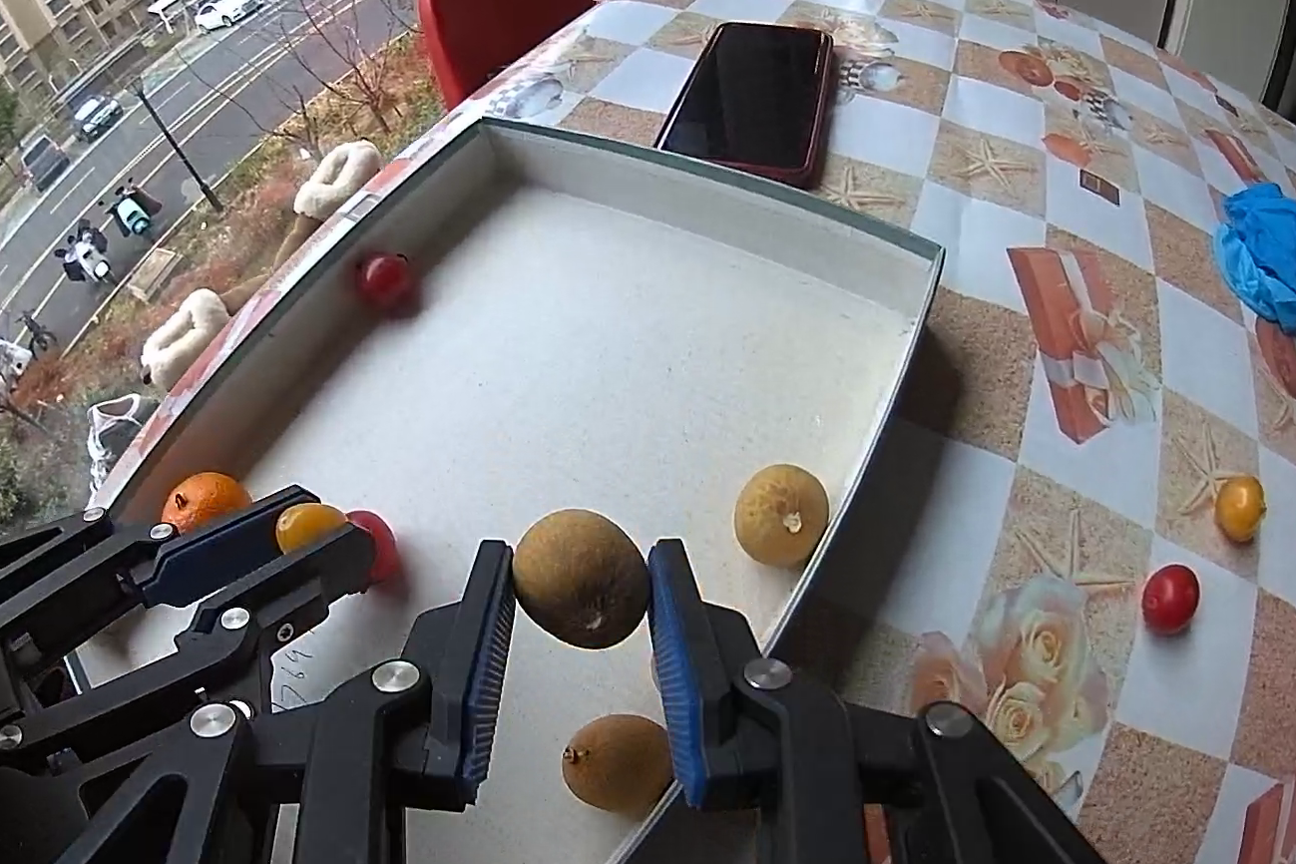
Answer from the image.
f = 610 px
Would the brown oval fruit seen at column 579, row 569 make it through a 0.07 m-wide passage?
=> yes
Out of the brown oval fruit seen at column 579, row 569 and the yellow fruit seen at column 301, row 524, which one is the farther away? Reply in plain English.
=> That's the yellow fruit.
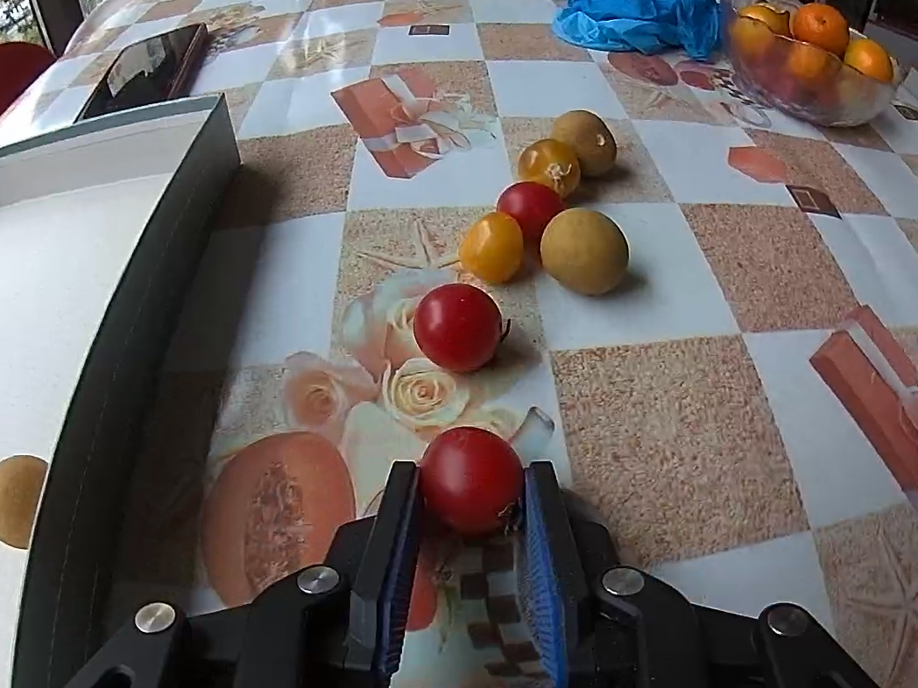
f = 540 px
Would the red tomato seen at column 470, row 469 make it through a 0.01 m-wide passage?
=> no
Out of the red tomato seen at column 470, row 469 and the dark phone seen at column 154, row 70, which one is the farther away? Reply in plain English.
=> That's the dark phone.
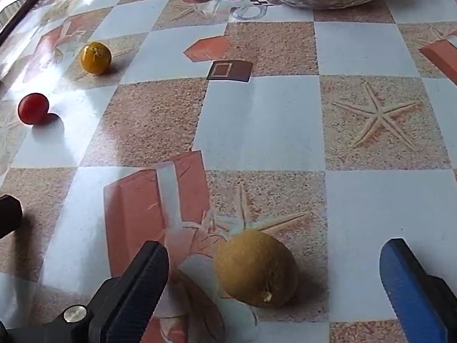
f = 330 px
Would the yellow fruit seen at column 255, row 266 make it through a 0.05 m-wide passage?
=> yes
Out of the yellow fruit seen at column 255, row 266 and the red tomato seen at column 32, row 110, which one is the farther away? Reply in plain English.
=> That's the red tomato.
